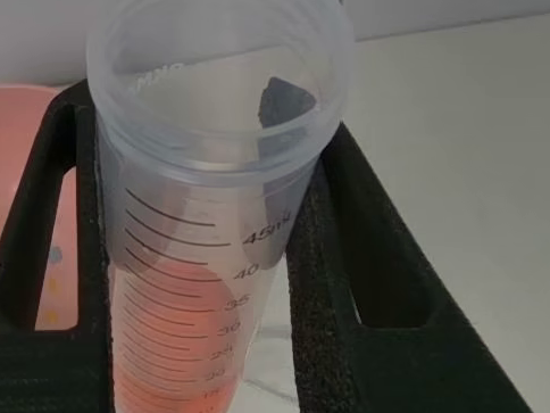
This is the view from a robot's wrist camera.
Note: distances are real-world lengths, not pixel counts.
[INFO] distance from the spot at <223, 193> to the spot at <391, 66>: 0.402 metres.
[INFO] distance from the spot at <168, 317> to the spot at <197, 206>: 0.030 metres.
[INFO] distance from the spot at <503, 302> to the spot at <13, 411>: 0.357 metres.
[INFO] the spot at <516, 104> camera depth: 0.473 metres.
[INFO] the spot at <503, 302> minus the spot at <13, 411> depth: 0.329 metres.
